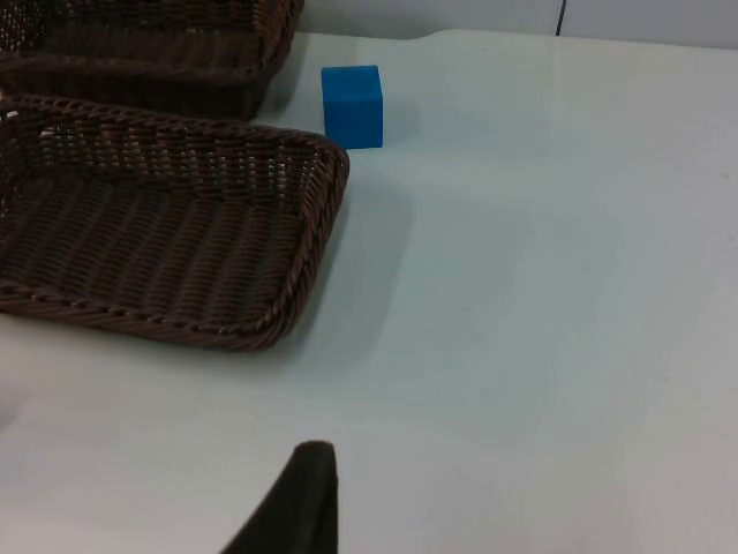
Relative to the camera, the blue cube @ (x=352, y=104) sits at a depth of 0.571 m.
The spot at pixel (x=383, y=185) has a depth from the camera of 0.576 m.
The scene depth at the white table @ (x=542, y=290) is 0.502 m.
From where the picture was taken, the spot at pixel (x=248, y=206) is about 0.539 m away.
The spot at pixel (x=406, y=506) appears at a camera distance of 0.399 m.
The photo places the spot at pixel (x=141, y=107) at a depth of 0.605 m.
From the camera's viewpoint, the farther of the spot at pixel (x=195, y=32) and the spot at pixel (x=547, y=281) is the spot at pixel (x=195, y=32).
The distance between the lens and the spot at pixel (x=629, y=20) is 0.696 m.
